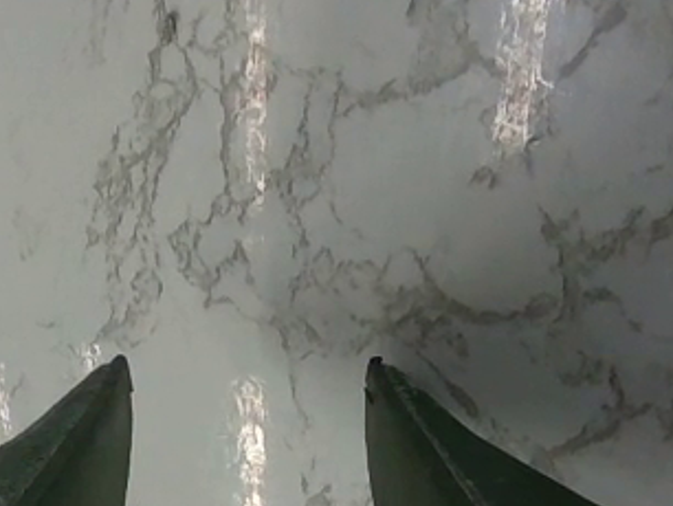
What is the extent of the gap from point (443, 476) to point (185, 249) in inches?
3.54

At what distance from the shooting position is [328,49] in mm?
138

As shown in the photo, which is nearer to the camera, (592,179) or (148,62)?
(592,179)

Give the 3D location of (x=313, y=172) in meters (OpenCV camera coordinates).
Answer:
(-0.004, -0.014, 0.147)

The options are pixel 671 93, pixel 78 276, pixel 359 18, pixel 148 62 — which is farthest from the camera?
pixel 78 276

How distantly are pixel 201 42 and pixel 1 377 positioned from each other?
12.5 centimetres

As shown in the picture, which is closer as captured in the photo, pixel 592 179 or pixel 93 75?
pixel 592 179

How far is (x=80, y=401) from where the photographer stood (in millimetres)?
120

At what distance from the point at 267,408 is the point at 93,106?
71 mm

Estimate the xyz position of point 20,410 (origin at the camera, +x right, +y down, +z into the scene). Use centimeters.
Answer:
(-8.7, 4.3, 22.8)

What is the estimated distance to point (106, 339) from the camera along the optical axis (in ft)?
0.641

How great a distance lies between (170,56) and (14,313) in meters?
0.093

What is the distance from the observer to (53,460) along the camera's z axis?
97mm

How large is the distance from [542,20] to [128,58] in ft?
0.265

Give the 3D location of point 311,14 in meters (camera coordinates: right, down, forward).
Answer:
(-0.004, -0.038, 0.137)

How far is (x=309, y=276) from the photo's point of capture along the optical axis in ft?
0.509

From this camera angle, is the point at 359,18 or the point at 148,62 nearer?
the point at 359,18

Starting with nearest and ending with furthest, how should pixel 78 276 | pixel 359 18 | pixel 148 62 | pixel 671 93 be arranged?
pixel 671 93
pixel 359 18
pixel 148 62
pixel 78 276

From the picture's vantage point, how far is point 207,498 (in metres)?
0.194

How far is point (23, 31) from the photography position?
17.7cm

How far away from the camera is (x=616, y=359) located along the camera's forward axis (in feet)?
0.420

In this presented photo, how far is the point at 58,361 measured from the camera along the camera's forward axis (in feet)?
0.688

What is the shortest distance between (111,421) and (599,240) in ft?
0.244
